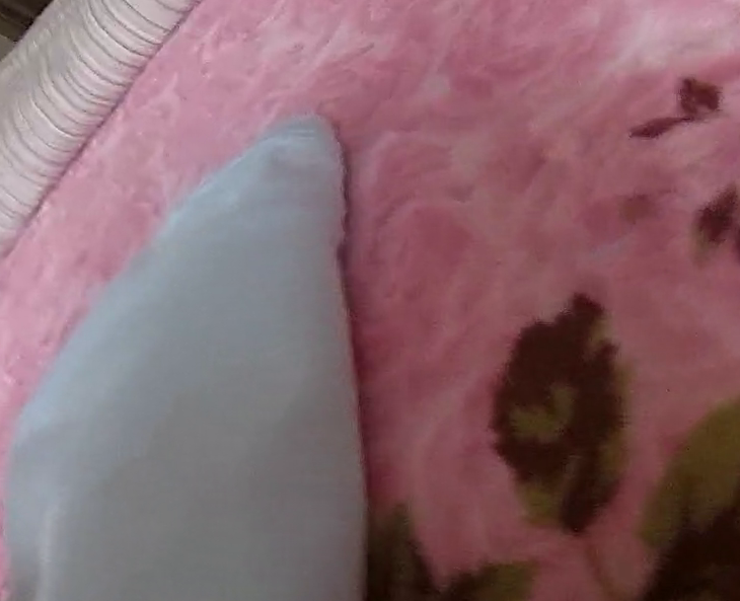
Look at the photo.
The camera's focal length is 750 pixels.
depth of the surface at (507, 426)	20.7 cm
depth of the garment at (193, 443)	25.0 cm
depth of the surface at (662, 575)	15.3 cm
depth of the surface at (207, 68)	60.7 cm
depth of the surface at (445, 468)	21.5 cm
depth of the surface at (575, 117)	24.2 cm
